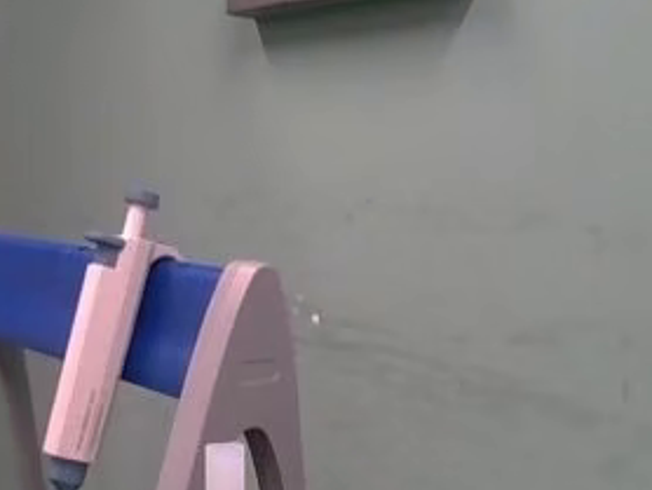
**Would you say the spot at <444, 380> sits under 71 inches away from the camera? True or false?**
true

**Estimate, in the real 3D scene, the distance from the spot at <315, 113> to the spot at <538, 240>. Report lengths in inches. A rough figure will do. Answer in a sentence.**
The direct distance between the spot at <315, 113> and the spot at <538, 240> works out to 10 inches.

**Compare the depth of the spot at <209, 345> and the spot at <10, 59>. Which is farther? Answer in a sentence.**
From the camera's viewpoint, the farther of the spot at <209, 345> and the spot at <10, 59> is the spot at <10, 59>.

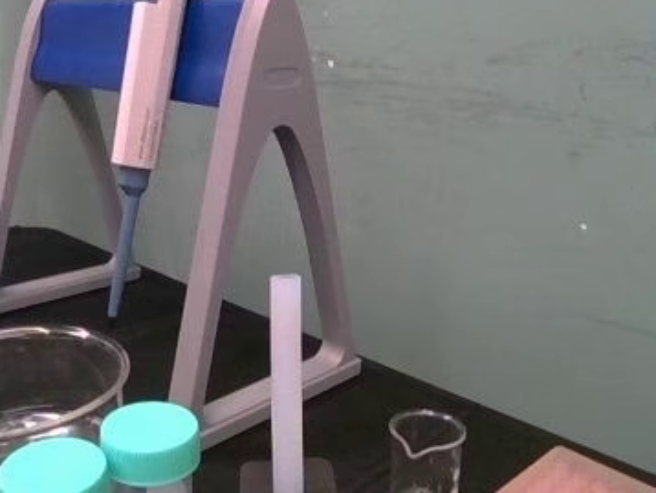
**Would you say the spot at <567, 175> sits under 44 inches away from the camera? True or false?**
true

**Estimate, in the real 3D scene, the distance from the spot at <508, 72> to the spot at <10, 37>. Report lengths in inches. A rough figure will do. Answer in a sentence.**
The direct distance between the spot at <508, 72> and the spot at <10, 37> works out to 42 inches.

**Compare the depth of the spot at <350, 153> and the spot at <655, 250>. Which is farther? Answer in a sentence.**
From the camera's viewpoint, the farther of the spot at <350, 153> and the spot at <655, 250> is the spot at <350, 153>.

